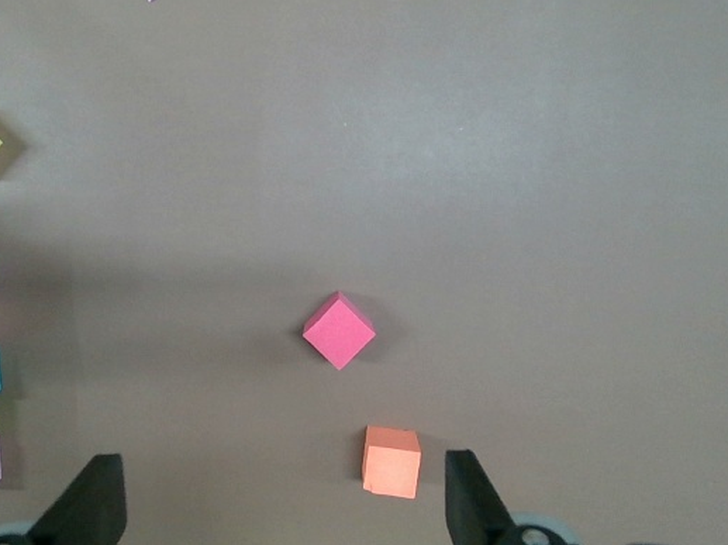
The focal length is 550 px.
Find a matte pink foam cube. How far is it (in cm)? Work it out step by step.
Position in the image: (340, 331)
Edge pixels: (318, 309), (360, 351)
Size in the image = sqrt((360 - 318)^2 + (351 - 309)^2) = 59 px
Actual size: about 6.8 cm
Distance from the camera = focal length * actual size / size in the image = 550 * 6.8 / 59 = 63.4 cm
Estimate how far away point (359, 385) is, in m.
0.69
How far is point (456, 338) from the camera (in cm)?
67.5
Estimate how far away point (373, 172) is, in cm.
65.4
